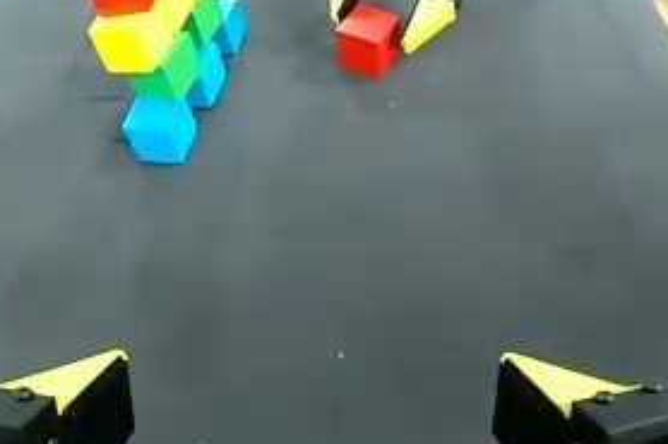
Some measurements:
how wide the red cube located at (366,34) is (millimeters)? 37 mm
How far is the blue cube located at (157,128) from where the picture was taken (millimeters)? 271 mm
Quick one: depth of the green cube located at (174,75) (millimeters)? 267 mm
distance from the green cube located at (174,75) to the blue cube located at (157,128) (millimeters)? 31 mm
